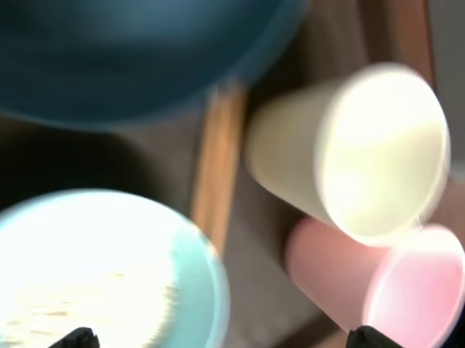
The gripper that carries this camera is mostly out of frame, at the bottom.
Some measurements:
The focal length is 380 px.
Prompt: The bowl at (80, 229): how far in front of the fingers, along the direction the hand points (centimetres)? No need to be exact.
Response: About 9 centimetres along the axis.

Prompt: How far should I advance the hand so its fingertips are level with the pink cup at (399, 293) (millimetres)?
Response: Around 107 millimetres to go.

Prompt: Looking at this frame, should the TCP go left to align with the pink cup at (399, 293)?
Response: No

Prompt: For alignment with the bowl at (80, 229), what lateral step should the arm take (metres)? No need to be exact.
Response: Should be 0.06 metres to the left.

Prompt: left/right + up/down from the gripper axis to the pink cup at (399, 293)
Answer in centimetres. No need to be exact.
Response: It's 10 centimetres to the right and 7 centimetres down.

